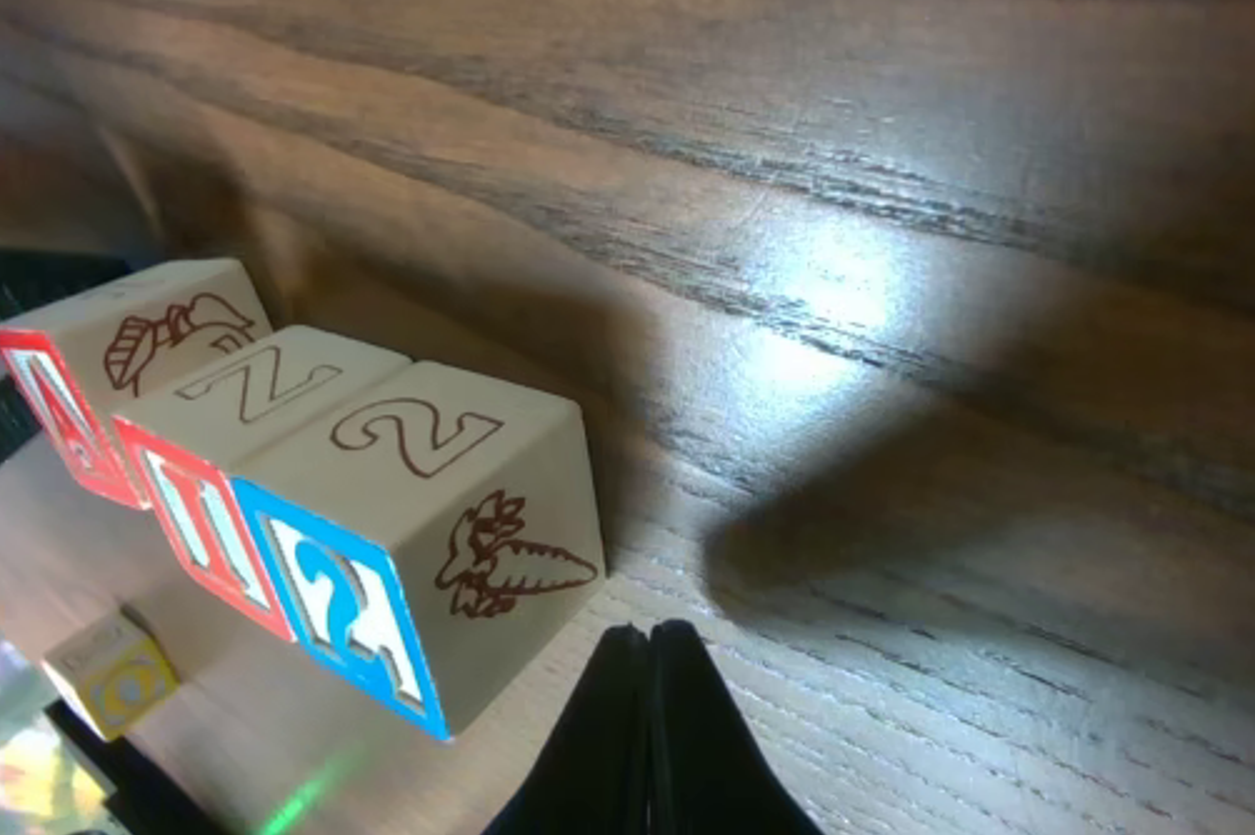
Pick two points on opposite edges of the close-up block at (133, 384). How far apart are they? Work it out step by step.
Real span ≈ 3.8 cm
Opposite edges: (46, 429), (265, 319)
Apparent span = √((265 − 46)² + (429 − 319)²) = 245 px
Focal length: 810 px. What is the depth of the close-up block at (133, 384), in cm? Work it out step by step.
Distance = focal length × real span ÷ apparent span = 810 × 3.8 ÷ 245 = 12.6 cm
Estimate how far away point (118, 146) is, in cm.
13.4
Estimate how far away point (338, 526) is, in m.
0.082
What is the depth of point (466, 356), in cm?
10.5
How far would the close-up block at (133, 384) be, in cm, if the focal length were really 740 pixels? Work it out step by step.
Distance = focal length × real span ÷ apparent span = 740 × 3.8 ÷ 245 = 11.5 cm
